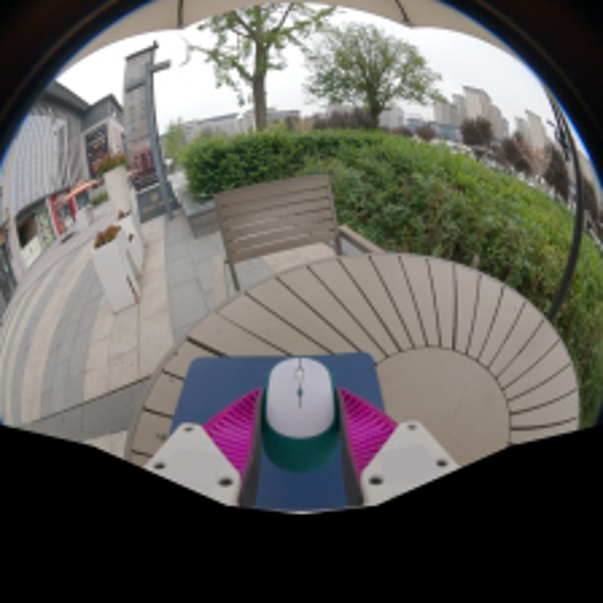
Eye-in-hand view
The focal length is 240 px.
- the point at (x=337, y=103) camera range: 4.06 m
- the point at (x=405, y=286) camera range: 0.41 m
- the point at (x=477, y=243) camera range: 1.26 m
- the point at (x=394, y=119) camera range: 4.07 m
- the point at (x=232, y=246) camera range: 0.85 m
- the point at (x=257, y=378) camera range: 0.29 m
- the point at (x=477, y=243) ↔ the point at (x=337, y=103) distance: 5.15 m
